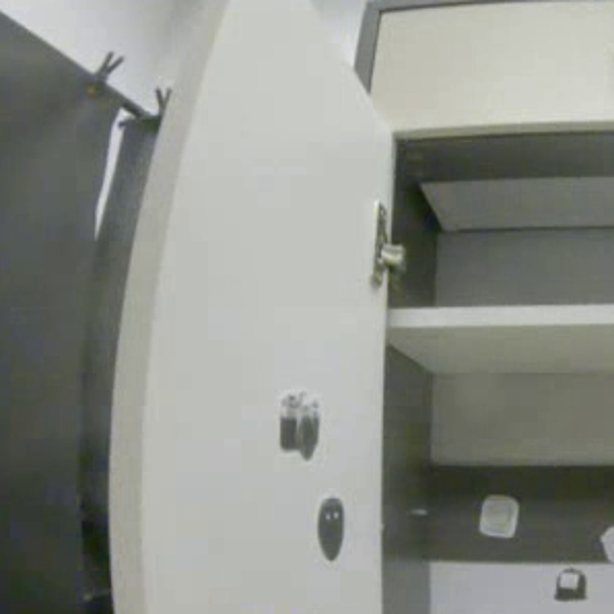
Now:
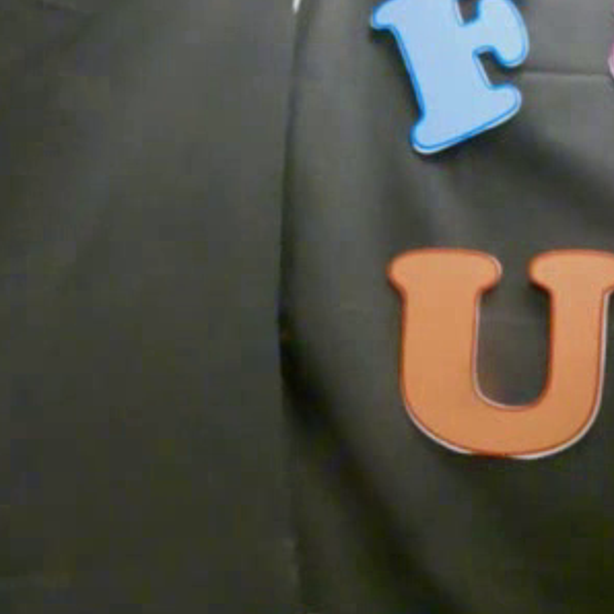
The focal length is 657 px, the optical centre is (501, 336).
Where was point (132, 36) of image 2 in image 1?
out of view
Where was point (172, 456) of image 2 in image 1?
out of view
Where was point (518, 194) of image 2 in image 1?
hidden
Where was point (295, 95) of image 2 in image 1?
[103, 282]
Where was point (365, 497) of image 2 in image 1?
out of view
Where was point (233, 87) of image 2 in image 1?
[44, 278]
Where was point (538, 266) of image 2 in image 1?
hidden
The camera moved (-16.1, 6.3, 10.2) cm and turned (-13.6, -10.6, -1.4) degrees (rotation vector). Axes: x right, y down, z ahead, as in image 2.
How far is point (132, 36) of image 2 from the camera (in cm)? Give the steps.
In image 1: out of view, so can't triangulate
Estimated depth ≈ 59.1 cm
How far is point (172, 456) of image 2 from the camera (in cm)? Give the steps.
In image 1: out of view, so can't triangulate
Estimated depth ≈ 71.5 cm
